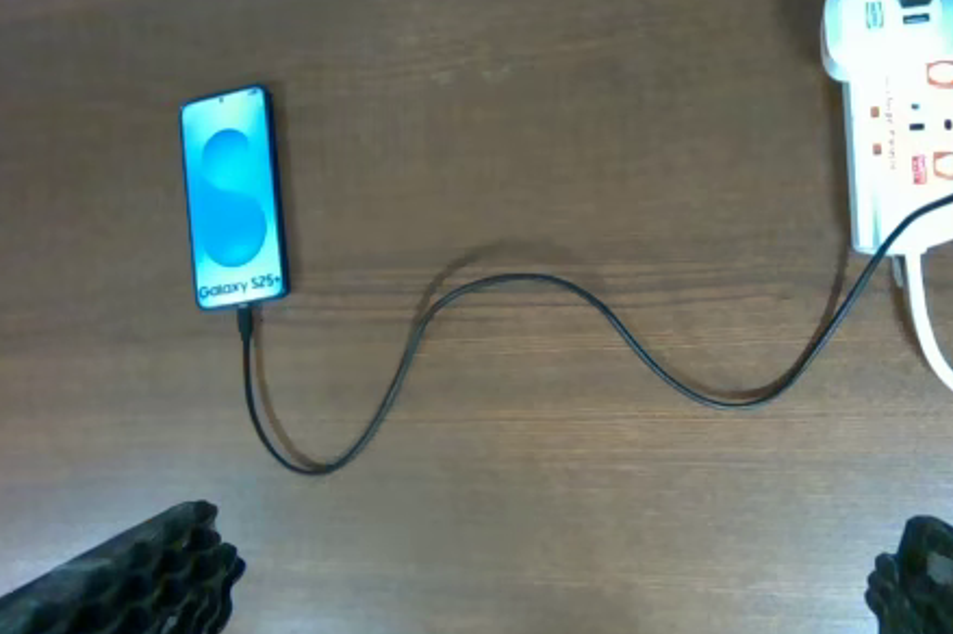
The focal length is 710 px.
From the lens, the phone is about 21 in away.
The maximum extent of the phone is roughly 6 in.
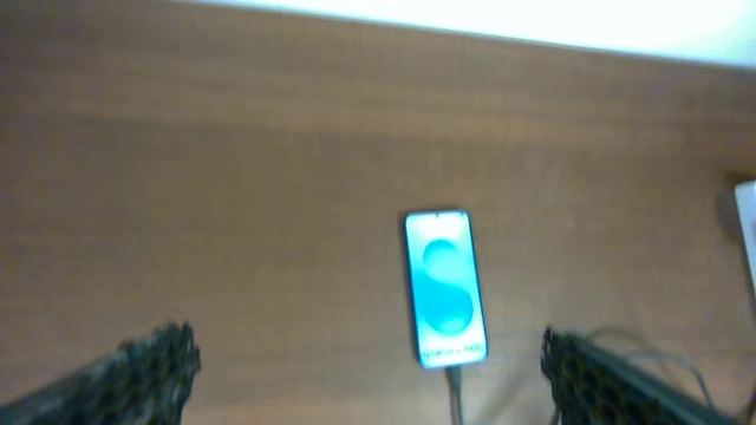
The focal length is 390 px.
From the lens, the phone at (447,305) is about 16 in away.
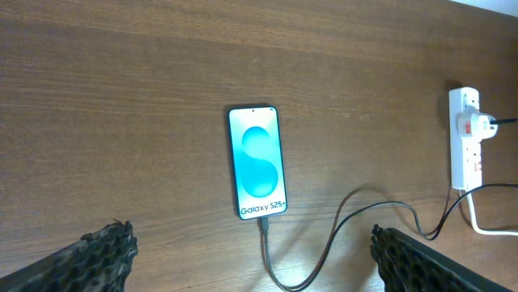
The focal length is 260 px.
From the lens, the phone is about 15 in away.
